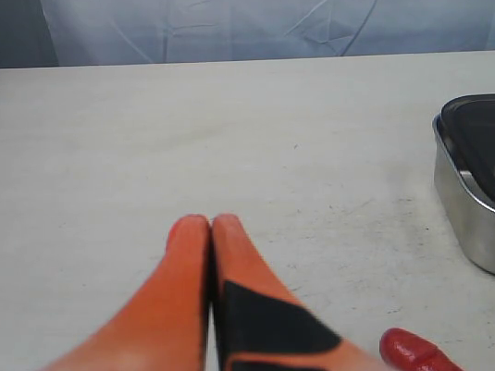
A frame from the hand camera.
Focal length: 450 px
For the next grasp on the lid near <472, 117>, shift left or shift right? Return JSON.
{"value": "right"}

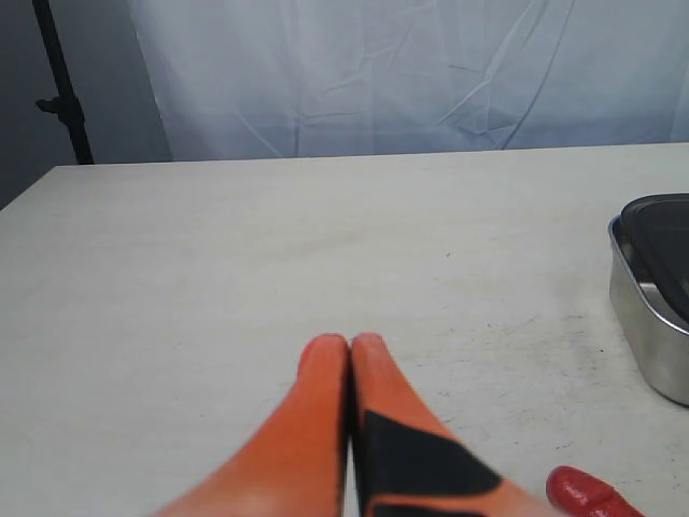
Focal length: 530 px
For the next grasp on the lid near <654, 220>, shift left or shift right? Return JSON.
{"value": "right"}

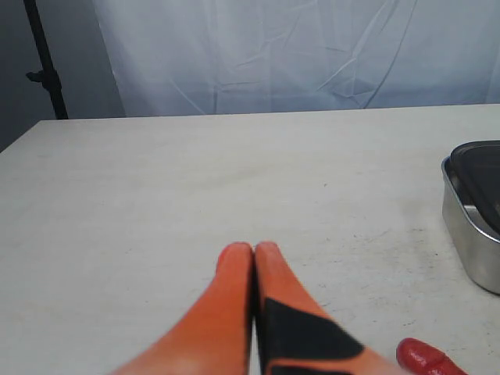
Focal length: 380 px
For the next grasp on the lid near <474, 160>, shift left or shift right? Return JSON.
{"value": "right"}

